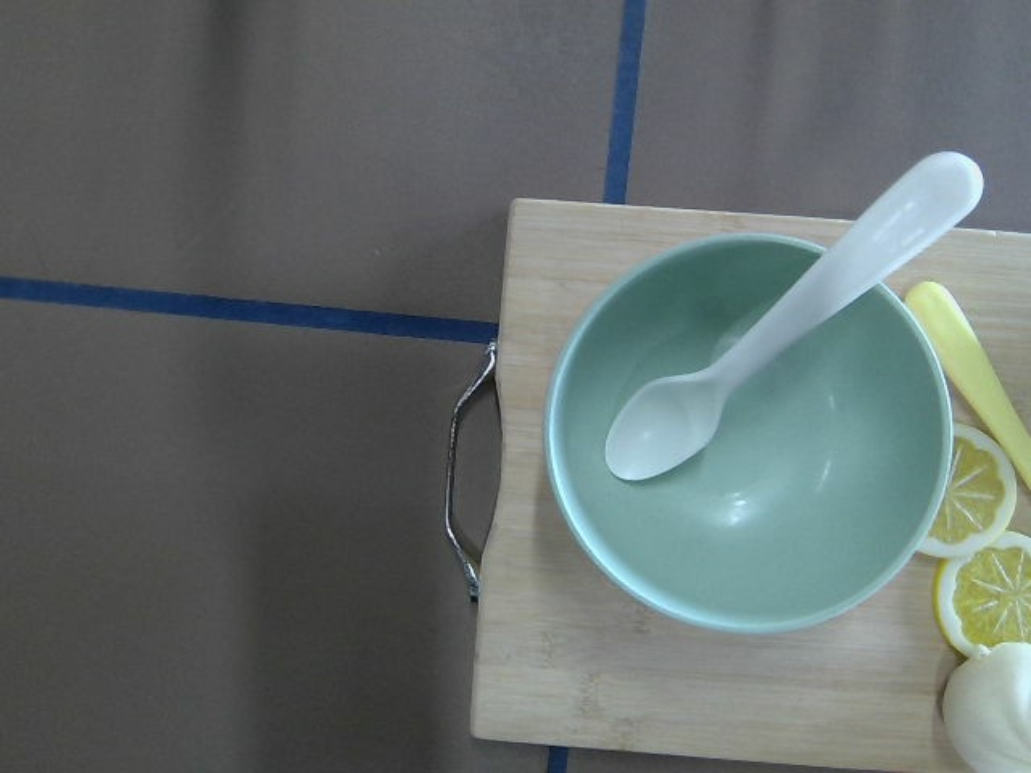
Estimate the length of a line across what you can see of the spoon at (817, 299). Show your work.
Physical span ≈ 16.0 cm
Opposite edges: (609, 469), (979, 168)
Span in pixels = sqrt((979 - 609)^2 + (469 - 168)^2) = 477 px
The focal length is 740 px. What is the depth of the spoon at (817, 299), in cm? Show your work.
Depth = focal length * physical span / span in pixels = 740 * 16.0 / 477 = 24.8 cm
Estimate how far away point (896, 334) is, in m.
0.26
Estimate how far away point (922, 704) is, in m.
0.32
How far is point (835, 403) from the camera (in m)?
0.28
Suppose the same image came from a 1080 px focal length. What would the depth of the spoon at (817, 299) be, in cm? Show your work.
Depth = focal length * physical span / span in pixels = 1080 * 16.0 / 477 = 36.2 cm
